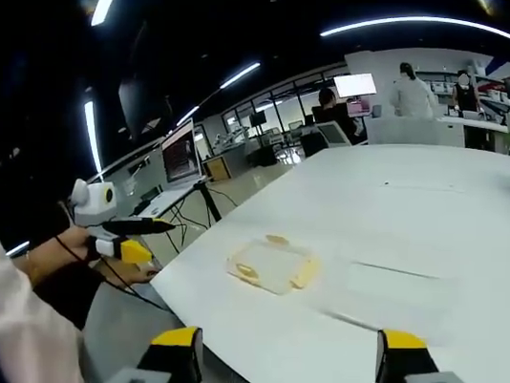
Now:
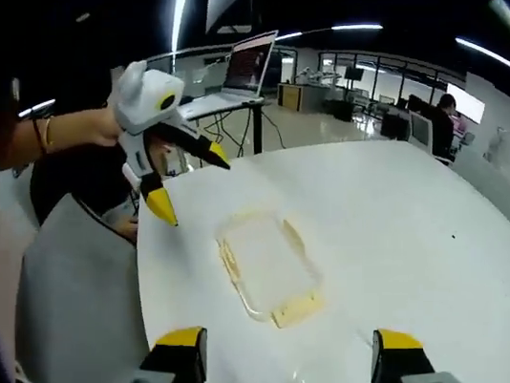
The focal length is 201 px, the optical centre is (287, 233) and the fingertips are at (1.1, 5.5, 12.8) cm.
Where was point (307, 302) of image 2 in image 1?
[308, 264]
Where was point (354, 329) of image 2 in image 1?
[348, 261]
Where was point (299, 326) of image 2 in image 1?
[312, 279]
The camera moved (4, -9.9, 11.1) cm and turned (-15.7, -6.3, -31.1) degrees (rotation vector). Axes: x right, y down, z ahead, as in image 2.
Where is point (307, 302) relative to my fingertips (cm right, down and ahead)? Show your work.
Match in image 1: (308, 264)
Lens distortion: small
With the camera's turn undone = (308, 264) rotated by (15.7, 6.3, 31.1) degrees = (325, 224)
Parallax in y = 224 − 302 = -78 px
Pixels from centre = 224 − 233 = -9 px
Depth = (focal length × move down − pixels from centre × move ahead) / parallax = (201 × (-9.9) − (-9) × 11.1) / (-78) = (-1989.9 − (-99.9)) / (-78) = -1890 / (-78) = 24.2 cm
Right of the camera ≈ 2.5 cm
Down from the camera ≈ 8.6 cm
From the fingertips = (right, down, depth) − fingertips = (2.5, 8.6, 24.2) − (1.1, 5.5, 12.8) = (1.4, 3.1, 11.4) cm
Would closing now pinch that exact spot? no
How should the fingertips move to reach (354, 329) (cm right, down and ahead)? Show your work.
Match in image 1: (348, 261)
Lens distortion: too large to triangulate
Estimated depth ≈ 21.7 cm
Right of the camera ≈ 8.2 cm
Down from the camera ≈ 11.7 cm
From the fingertips = (right, down, depth) − fingertips = (8.2, 11.7, 21.7) − (1.1, 5.5, 12.8) = (7.1, 6.2, 8.9) cm
Would closing now pinch that exact spot? no
